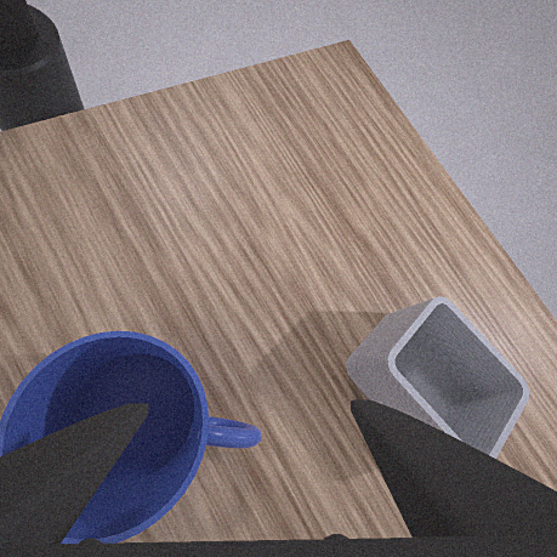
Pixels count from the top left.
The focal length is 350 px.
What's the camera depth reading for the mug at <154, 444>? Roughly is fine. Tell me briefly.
About 25 centimeters from the camera.

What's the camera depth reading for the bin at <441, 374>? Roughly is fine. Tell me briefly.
About 33 centimeters from the camera.

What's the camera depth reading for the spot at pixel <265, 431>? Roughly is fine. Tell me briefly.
About 28 centimeters from the camera.

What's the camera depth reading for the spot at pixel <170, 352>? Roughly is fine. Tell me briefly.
About 18 centimeters from the camera.

